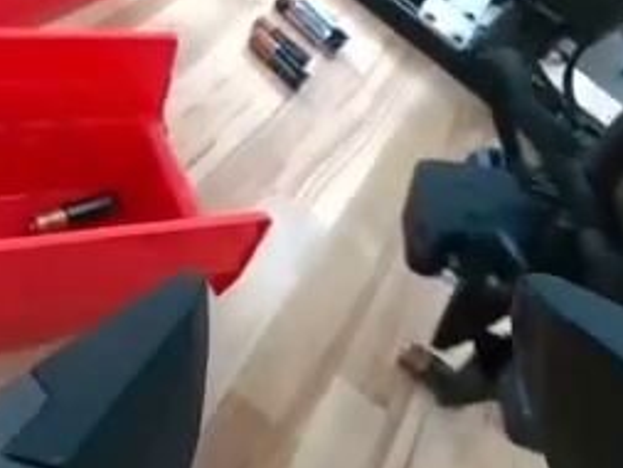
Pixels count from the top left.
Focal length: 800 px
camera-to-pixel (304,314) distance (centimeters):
43.6
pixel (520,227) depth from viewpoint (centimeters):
34.3
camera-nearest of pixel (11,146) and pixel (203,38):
pixel (11,146)
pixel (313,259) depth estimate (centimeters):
46.3
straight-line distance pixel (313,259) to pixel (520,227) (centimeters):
15.0
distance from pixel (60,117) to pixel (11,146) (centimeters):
2.5
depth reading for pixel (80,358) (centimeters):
7.8
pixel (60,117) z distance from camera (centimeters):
35.3
